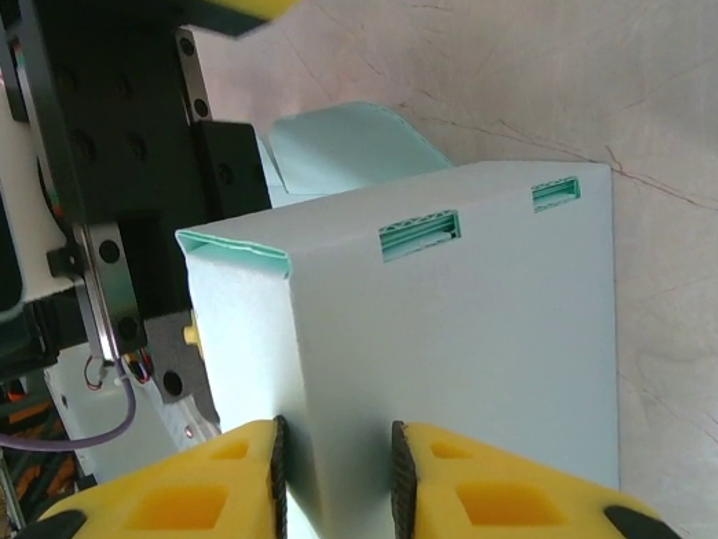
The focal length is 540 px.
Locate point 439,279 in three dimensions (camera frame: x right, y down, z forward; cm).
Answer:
(1.5, 0.2, 10.1)

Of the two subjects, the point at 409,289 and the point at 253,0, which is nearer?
the point at 409,289

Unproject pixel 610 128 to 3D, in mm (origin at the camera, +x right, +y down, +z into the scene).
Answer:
(63, -36, 137)

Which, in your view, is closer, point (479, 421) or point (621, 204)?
point (479, 421)

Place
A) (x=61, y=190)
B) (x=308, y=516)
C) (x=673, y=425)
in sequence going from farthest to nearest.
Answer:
(x=673, y=425) > (x=61, y=190) > (x=308, y=516)

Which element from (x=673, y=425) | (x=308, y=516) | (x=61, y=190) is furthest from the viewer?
(x=673, y=425)

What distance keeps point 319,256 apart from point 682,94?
0.319 ft

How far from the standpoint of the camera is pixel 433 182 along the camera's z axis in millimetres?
133

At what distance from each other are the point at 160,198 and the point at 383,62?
9.4cm

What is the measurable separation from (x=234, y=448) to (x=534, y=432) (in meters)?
0.075

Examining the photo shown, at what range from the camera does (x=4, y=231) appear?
0.101m

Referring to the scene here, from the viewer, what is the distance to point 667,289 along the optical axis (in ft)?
0.449

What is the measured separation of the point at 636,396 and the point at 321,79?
0.155 meters

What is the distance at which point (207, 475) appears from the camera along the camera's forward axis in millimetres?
72

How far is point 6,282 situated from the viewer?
99mm

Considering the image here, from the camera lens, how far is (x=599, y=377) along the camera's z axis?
144 millimetres

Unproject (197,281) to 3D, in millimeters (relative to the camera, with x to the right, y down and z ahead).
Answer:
(-32, 2, 107)

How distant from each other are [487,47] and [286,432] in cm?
12.3

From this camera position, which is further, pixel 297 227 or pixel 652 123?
pixel 652 123

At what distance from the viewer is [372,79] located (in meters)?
0.192

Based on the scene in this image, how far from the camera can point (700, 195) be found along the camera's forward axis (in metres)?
0.126

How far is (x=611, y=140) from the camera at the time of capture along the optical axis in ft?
0.452

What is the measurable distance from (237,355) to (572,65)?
11.1cm
